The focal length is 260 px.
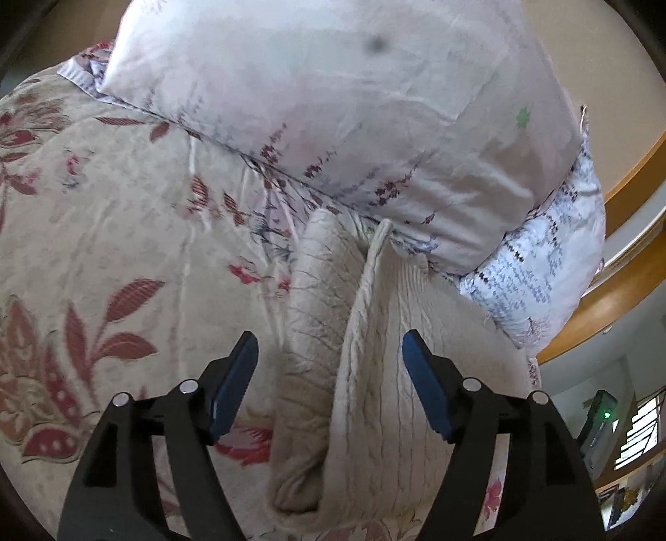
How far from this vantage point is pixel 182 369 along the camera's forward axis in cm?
9.7

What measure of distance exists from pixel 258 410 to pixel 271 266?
0.087 m

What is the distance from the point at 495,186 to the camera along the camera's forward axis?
0.677 feet

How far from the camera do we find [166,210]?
12.7 centimetres

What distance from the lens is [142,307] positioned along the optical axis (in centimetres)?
9.7

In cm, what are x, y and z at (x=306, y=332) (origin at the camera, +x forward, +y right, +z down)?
(13.9, -1.4, 3.4)

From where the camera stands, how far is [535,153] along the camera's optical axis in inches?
7.26

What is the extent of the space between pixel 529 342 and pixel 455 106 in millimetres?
480

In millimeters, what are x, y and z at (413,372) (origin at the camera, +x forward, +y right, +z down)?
(99, 35, 43)

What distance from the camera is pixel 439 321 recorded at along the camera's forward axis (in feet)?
0.814

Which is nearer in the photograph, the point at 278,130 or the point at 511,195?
the point at 278,130

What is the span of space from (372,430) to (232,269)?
12.5cm

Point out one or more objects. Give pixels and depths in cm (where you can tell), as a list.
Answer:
- sweater (375, 354): 16.4 cm
- bedspread (104, 249)
- green light (606, 415)

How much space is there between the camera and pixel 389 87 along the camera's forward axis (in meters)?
0.133

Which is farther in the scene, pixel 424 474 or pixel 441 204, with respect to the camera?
pixel 441 204

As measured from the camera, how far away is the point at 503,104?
14.0cm

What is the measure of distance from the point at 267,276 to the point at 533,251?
0.376 m

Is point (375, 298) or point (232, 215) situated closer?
point (232, 215)
